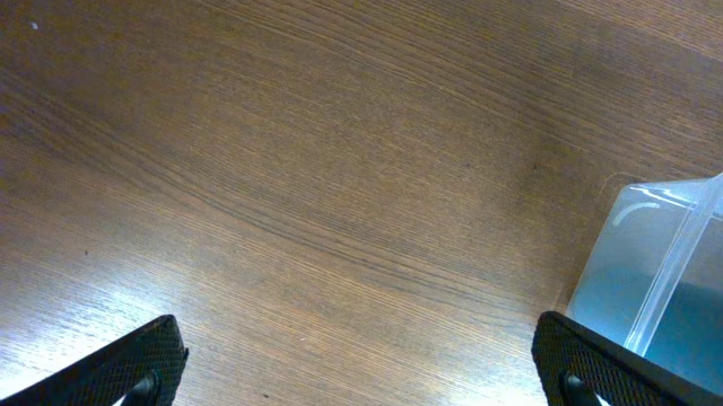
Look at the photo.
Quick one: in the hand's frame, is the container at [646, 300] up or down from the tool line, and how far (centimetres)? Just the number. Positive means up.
-7.1

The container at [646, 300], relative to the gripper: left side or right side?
right

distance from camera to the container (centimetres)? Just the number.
21.0

